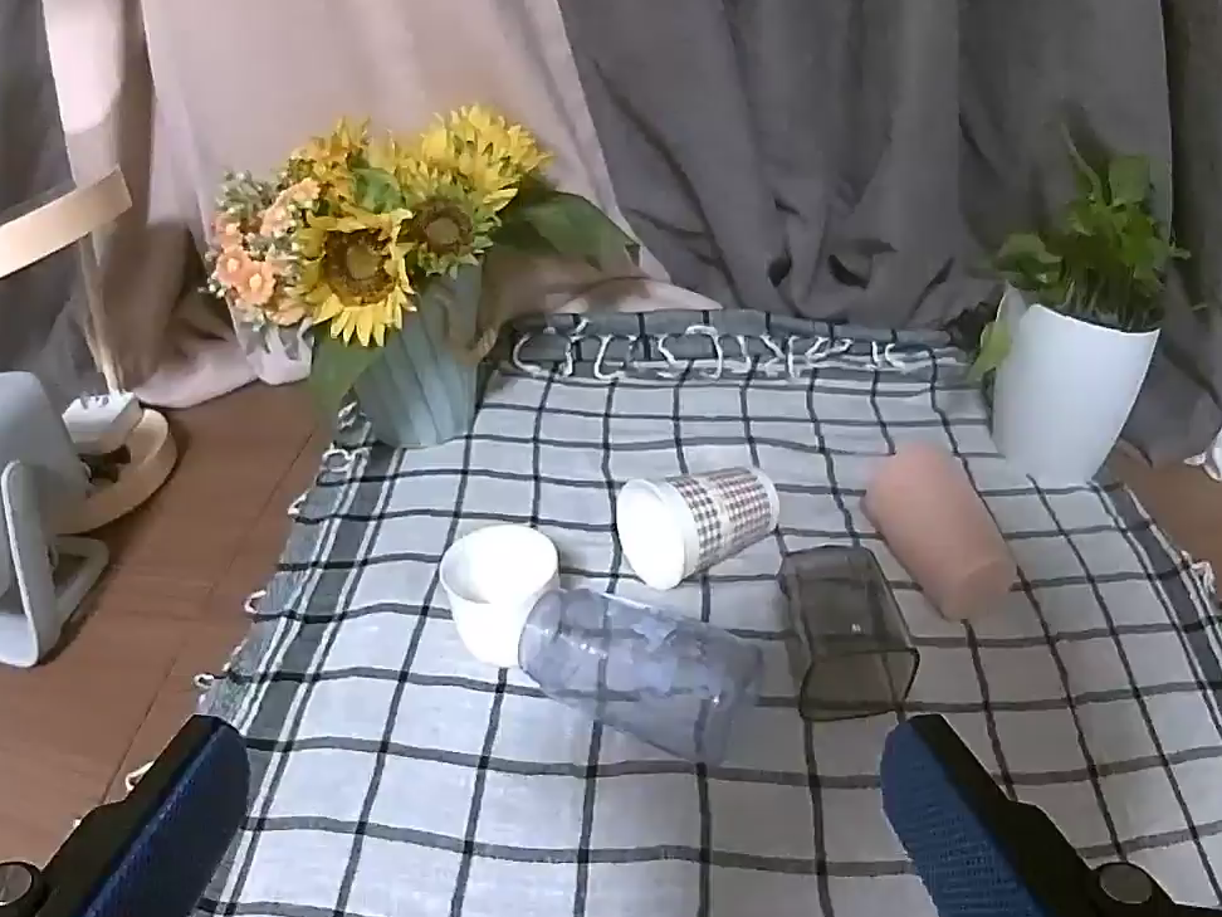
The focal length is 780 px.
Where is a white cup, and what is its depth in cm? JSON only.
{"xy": [495, 591], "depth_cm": 46.0}
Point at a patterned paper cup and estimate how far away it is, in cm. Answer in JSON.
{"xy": [695, 522], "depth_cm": 47.2}
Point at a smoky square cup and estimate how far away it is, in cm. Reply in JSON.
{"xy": [842, 630], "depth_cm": 40.4}
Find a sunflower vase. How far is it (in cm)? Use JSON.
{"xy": [411, 376], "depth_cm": 60.8}
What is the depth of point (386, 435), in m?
0.659
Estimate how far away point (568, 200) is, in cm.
62.4
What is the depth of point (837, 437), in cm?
62.8
